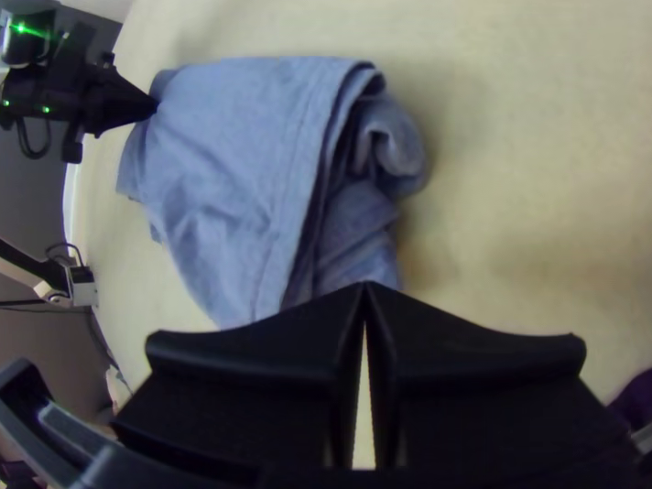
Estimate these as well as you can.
Point (x=128, y=73) and point (x=148, y=106): which of them is farther from the lens? Tell me briefly.

As for point (x=128, y=73) and point (x=148, y=106), the farther away is point (x=128, y=73).

What's the camera depth reading for point (x=146, y=315)? Round it. Tell me briefly.

Relative to the camera, point (x=146, y=315) sits at a depth of 14 in.

Say whether point (x=413, y=148) sits closer to the lens than point (x=353, y=313) does. (Y/N)

N

the camera and point (x=603, y=207) less than 2 in apart? (Y/N)

N

